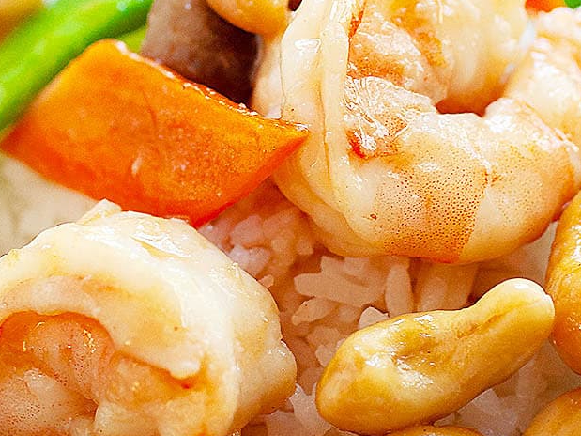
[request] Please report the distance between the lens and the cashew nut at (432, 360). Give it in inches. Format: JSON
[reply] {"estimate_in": 9.4}
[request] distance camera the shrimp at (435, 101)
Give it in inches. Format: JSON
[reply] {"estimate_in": 9.9}
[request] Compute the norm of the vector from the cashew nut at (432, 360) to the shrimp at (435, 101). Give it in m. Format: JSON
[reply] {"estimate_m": 0.029}
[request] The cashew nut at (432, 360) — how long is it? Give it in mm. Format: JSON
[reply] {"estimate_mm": 25}
